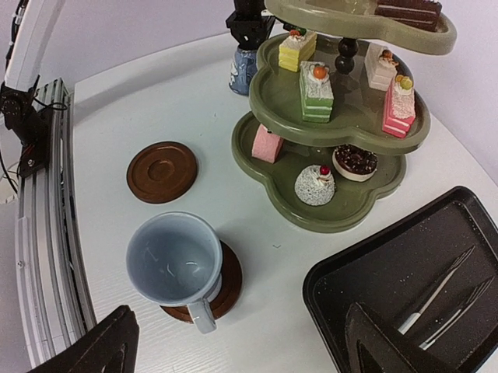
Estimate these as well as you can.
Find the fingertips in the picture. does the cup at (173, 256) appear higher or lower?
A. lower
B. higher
B. higher
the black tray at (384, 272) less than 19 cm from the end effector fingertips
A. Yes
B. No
B. No
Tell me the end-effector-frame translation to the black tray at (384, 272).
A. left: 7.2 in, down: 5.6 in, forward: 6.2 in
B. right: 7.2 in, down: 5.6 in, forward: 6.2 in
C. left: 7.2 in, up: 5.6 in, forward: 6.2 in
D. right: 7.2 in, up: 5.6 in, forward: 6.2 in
B. right: 7.2 in, down: 5.6 in, forward: 6.2 in
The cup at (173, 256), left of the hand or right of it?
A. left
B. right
A. left
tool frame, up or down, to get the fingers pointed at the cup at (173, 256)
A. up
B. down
B. down
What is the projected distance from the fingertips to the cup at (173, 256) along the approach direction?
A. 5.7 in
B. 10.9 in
A. 5.7 in
